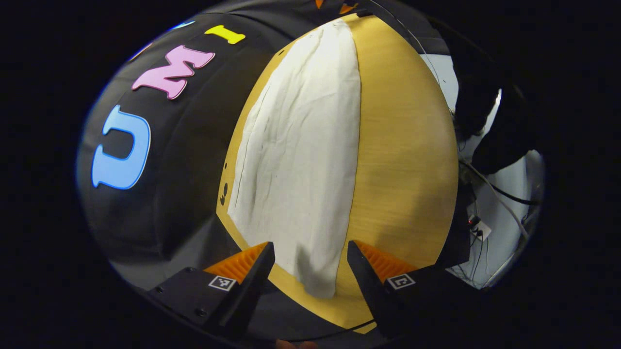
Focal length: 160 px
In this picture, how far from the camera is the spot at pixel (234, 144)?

I'd say 58.8cm.

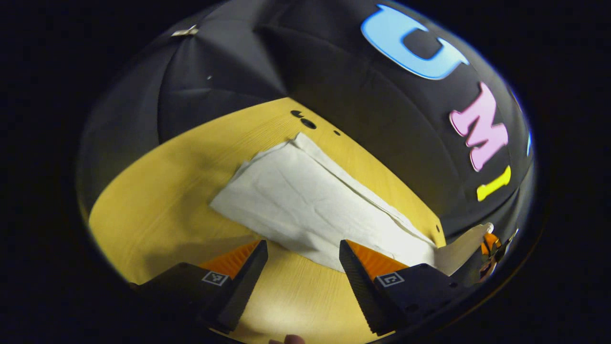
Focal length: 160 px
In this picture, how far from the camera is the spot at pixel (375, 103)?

I'd say 38.8cm.

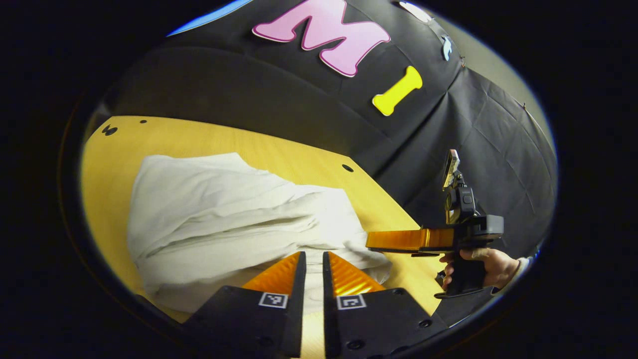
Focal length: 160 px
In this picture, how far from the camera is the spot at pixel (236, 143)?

I'd say 36.5cm.

